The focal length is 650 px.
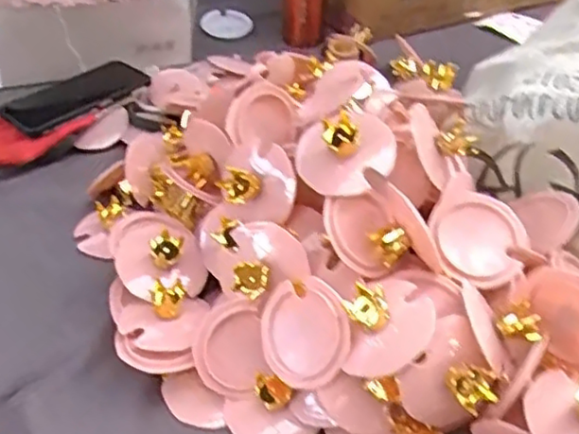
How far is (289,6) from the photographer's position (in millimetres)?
987

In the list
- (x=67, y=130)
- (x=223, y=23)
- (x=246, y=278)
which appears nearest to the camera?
(x=246, y=278)

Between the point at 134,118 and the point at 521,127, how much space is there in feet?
1.505

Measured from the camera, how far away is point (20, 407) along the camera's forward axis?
0.518m

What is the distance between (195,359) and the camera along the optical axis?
1.592ft

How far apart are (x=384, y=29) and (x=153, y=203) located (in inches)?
21.63

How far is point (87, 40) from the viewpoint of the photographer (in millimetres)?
894

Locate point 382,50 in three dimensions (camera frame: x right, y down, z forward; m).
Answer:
(0.149, -0.267, 1.050)

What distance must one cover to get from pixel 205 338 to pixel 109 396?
10.1cm

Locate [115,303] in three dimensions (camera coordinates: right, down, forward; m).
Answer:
(-0.142, 0.070, 0.531)

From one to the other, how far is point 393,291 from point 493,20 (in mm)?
838

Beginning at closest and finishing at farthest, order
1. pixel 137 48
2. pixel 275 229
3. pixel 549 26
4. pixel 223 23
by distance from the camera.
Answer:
pixel 275 229
pixel 549 26
pixel 137 48
pixel 223 23

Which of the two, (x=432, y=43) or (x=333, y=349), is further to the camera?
(x=432, y=43)

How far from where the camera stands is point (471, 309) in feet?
1.481

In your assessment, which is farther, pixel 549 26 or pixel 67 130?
pixel 549 26

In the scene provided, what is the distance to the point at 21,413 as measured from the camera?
51.8 cm

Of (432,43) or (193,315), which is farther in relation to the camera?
(432,43)

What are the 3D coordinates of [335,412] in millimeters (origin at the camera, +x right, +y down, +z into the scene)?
(35, 150, 501)

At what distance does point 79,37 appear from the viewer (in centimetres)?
88.3

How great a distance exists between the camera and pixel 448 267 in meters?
0.489

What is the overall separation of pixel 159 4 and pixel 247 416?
63.7 cm

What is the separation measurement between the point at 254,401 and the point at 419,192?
21.0cm

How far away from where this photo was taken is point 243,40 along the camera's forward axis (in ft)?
3.548
